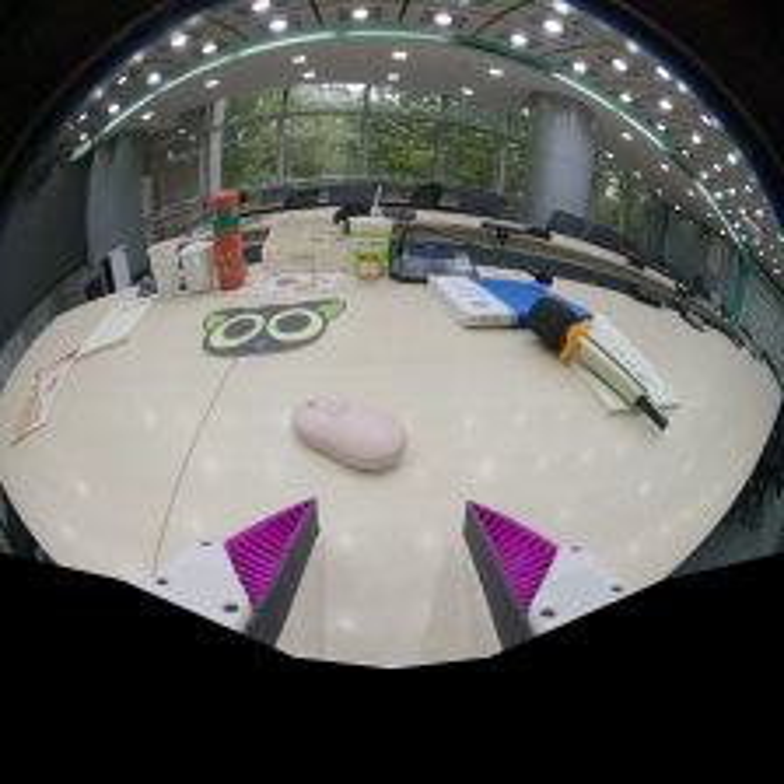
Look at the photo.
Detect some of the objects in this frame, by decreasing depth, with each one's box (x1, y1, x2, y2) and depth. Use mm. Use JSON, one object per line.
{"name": "black electronic device", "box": [284, 189, 318, 210], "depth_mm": 2357}
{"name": "black electronic device", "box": [480, 220, 525, 242], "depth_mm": 1554}
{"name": "black electronic device", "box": [388, 238, 476, 284], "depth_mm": 632}
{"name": "black electronic device", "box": [136, 276, 158, 298], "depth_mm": 578}
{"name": "green and white container", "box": [350, 217, 392, 280], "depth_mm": 527}
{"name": "white cup", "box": [182, 242, 214, 294], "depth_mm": 512}
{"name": "white paper", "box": [570, 315, 679, 413], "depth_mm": 492}
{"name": "white cup", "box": [147, 242, 178, 298], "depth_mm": 492}
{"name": "red bottle", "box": [210, 192, 245, 290], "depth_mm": 484}
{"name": "cat face mouse pad", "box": [203, 301, 346, 357], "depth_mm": 426}
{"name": "black microphone", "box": [528, 298, 668, 430], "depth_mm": 386}
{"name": "pink computer mouse", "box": [290, 399, 406, 469], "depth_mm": 242}

